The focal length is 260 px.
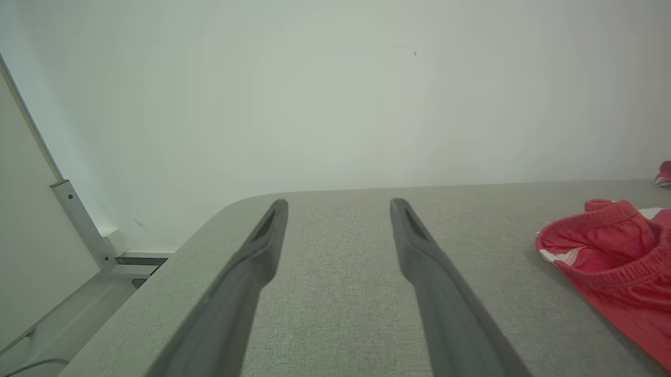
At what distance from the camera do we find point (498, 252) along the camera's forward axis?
0.298 metres

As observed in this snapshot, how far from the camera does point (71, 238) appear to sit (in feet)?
2.436

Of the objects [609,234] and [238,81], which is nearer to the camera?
[609,234]

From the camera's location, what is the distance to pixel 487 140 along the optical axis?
0.615 m

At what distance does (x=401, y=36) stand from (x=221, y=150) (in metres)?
0.534

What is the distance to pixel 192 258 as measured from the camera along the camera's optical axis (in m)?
0.376

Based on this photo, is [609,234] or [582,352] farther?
[609,234]

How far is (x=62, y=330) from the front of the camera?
677 mm

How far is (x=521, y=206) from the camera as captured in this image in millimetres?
388

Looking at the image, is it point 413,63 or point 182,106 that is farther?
point 182,106

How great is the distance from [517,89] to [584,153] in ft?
0.809

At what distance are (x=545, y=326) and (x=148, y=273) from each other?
0.985 meters

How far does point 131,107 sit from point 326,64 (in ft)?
1.831

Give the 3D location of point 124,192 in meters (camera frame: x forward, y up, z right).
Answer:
(0.796, 0.026, -0.688)

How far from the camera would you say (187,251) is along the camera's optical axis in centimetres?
39.7

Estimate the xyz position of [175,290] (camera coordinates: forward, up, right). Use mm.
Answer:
(315, -114, -205)

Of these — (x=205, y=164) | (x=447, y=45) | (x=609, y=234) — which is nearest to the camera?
(x=609, y=234)

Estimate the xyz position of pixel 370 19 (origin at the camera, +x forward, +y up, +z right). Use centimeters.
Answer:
(54.1, 39.3, 7.2)

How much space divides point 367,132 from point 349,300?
468 mm

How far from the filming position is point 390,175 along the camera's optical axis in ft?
2.222

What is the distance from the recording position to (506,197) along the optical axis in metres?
0.425

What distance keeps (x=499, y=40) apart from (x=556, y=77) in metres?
0.158

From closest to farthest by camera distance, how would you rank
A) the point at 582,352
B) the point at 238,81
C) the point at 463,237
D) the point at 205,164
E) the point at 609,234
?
the point at 582,352
the point at 609,234
the point at 463,237
the point at 238,81
the point at 205,164
